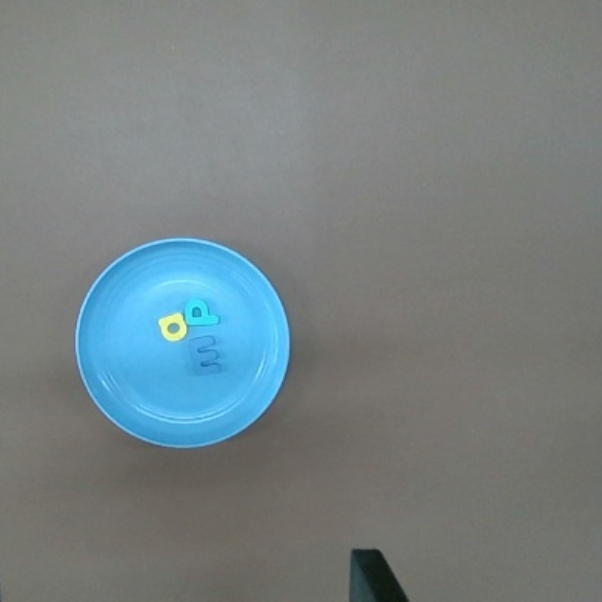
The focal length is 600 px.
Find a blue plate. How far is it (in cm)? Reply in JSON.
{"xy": [183, 345], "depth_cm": 56.7}
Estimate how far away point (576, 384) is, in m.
0.58
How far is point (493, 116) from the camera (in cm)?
53.7
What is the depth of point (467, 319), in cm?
57.1
